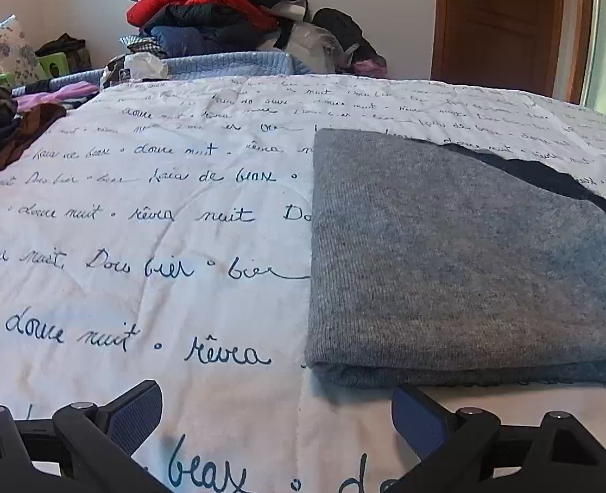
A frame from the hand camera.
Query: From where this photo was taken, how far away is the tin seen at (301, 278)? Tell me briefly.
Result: I can't tell, because I don't see any tin.
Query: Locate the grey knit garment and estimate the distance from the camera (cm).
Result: (463, 264), 20.6 centimetres
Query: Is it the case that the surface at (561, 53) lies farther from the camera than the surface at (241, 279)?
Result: Yes
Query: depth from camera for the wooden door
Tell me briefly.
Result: About 204.8 centimetres.
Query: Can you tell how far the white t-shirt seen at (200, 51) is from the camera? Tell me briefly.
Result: No white t-shirt in view, so I can't say.
